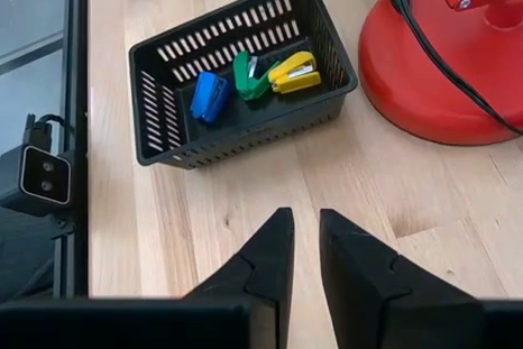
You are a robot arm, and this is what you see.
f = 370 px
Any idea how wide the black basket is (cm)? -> 10.4 centimeters
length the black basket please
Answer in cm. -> 15.1 centimeters
